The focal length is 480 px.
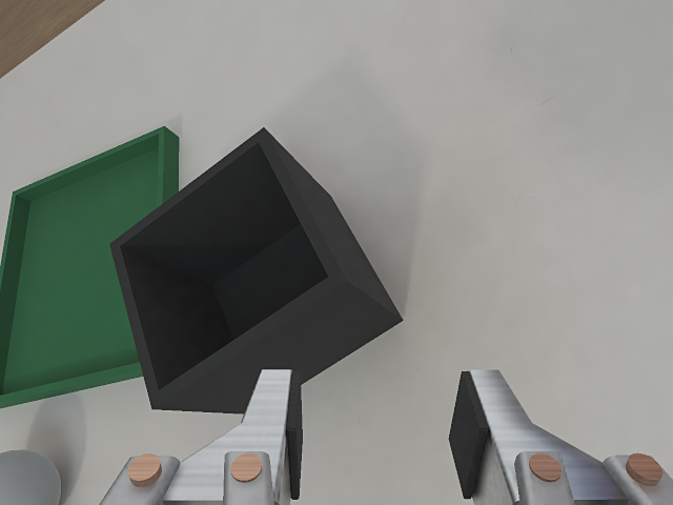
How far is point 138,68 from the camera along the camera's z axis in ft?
1.455

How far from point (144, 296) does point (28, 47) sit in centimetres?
210.7

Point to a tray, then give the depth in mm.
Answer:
(76, 270), 384 mm

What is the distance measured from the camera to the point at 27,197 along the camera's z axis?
433 mm

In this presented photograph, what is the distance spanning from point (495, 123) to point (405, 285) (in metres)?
0.109

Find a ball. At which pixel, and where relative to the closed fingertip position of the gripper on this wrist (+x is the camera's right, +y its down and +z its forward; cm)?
[28, 479], offset (-19.4, 10.5, 19.2)

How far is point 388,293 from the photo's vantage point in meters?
0.275

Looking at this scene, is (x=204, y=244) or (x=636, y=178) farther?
(x=204, y=244)

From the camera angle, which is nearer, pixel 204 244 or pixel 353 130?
pixel 204 244

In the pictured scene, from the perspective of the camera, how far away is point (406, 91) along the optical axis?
0.315m

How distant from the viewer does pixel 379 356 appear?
0.869 ft

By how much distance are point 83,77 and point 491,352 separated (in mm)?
461

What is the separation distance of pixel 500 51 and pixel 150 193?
0.270m

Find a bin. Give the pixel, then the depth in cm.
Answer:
(243, 277), 31.6 cm

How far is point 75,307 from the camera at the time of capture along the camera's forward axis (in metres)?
0.370

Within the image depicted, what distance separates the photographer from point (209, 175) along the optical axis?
0.804 feet

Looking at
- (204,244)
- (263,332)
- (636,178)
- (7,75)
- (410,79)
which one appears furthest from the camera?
(7,75)

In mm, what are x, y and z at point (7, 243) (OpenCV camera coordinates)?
(-279, -8, 409)

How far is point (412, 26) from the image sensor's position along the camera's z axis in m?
0.330

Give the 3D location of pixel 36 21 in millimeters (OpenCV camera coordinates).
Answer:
(-1187, -913, 1905)
